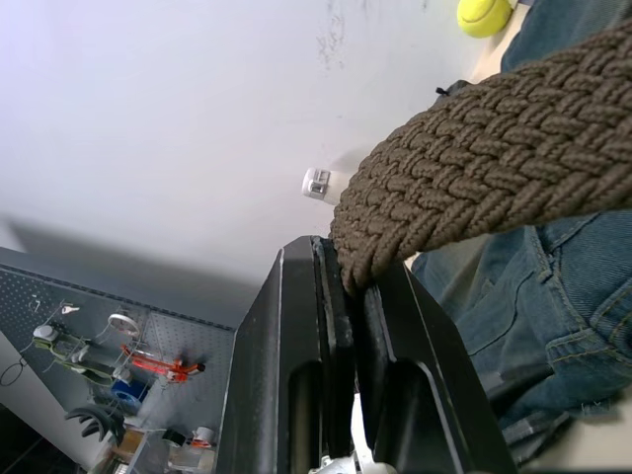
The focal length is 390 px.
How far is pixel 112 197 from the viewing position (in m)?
0.92

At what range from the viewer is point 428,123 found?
71 millimetres

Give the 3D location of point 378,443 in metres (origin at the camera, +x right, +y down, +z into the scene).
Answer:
(0.011, 0.036, 0.065)

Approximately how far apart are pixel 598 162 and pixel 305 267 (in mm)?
51

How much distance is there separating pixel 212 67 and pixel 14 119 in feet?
1.68

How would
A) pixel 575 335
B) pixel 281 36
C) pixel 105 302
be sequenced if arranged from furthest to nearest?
pixel 105 302, pixel 281 36, pixel 575 335

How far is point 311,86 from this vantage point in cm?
66.8

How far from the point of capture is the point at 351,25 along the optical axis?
1.912 feet

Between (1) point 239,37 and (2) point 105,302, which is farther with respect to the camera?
(2) point 105,302

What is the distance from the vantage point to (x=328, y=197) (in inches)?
29.81

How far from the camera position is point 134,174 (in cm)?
87.0

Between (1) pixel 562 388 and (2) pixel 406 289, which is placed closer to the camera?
(2) pixel 406 289

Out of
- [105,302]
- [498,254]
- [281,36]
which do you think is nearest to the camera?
[498,254]

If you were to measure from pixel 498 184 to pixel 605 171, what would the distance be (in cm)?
1.5

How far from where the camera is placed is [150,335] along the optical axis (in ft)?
3.68

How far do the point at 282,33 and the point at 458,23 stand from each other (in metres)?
0.27

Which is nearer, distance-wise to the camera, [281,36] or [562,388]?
[562,388]

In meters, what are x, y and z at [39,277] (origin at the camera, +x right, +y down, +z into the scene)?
(-0.743, 0.118, 1.007)

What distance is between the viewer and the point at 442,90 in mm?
625

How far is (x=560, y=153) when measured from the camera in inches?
2.38

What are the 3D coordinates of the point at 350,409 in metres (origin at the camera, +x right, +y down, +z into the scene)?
(0.006, 0.030, 0.065)

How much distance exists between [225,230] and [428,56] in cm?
58.7
